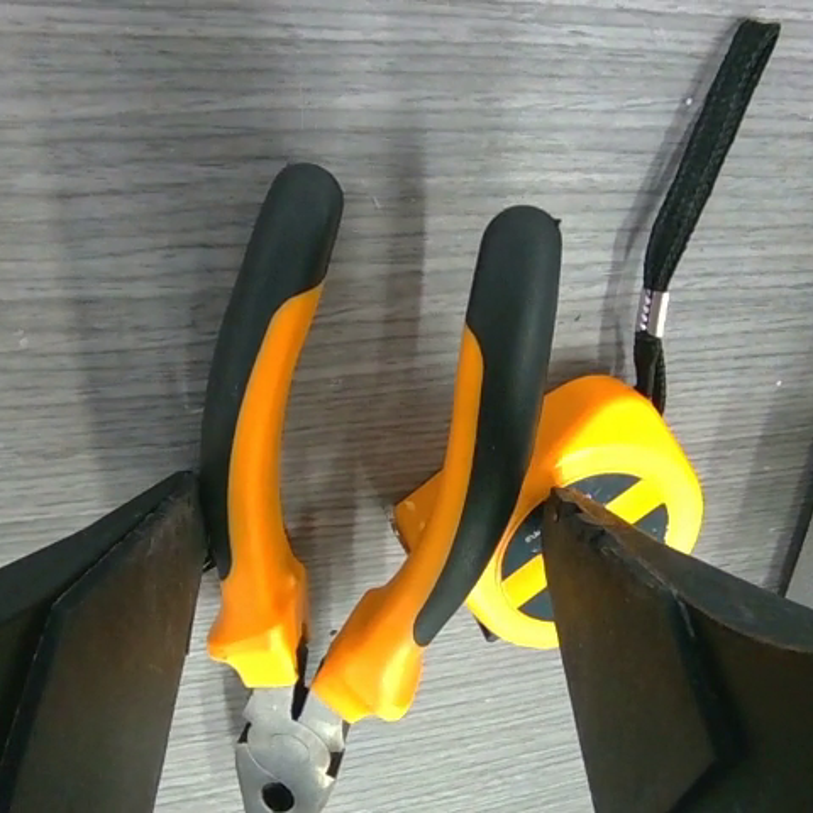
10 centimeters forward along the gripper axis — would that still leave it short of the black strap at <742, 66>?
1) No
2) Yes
1
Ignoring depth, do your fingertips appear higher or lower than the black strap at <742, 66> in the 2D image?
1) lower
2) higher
1
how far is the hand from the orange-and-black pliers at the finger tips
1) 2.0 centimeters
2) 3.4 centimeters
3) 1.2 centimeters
2
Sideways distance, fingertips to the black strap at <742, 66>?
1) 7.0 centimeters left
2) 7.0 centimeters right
2
